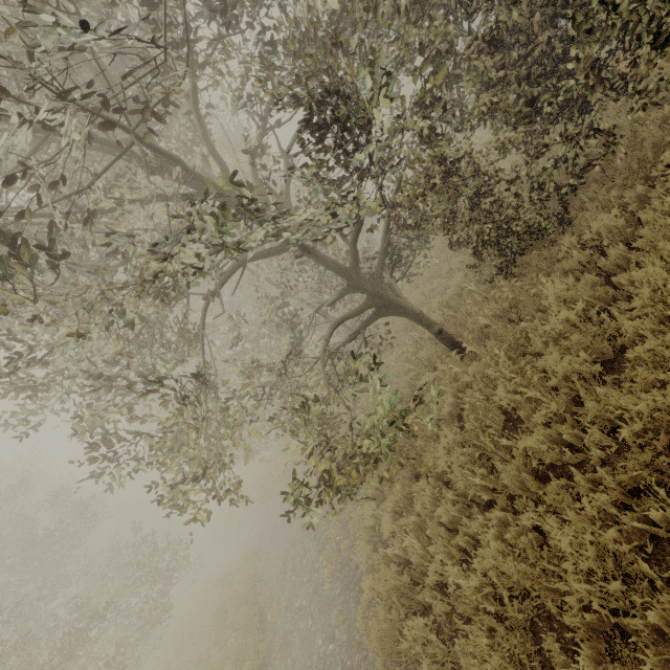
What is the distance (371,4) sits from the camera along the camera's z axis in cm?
342

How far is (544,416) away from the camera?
13.9 ft

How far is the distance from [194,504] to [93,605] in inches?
486

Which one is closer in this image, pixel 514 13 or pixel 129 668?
pixel 514 13

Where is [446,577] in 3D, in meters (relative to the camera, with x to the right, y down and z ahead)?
(1.49, 3.24, 4.47)

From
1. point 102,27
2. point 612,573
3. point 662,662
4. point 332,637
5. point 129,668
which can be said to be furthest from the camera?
point 129,668

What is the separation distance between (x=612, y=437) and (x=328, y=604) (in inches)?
246

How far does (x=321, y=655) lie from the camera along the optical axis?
6.09 meters

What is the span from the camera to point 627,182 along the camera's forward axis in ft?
17.0

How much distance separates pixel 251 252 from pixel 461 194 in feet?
12.6

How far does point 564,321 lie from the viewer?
4.58m

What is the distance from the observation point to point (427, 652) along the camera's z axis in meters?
4.00

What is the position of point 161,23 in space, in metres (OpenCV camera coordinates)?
(-2.10, -3.77, 4.06)

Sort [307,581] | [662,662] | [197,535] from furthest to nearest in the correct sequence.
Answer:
[197,535], [307,581], [662,662]

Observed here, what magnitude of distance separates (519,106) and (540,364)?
3.41 meters

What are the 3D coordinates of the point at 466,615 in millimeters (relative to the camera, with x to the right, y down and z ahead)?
(1583, 3373, 4035)

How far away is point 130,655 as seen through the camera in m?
11.5

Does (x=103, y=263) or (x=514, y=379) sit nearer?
(x=514, y=379)

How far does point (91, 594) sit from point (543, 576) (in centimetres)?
1465

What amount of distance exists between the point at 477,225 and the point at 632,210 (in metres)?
2.23

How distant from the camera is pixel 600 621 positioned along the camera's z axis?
9.16ft

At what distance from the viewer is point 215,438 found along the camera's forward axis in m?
4.23

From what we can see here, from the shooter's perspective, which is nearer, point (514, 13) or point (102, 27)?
point (102, 27)
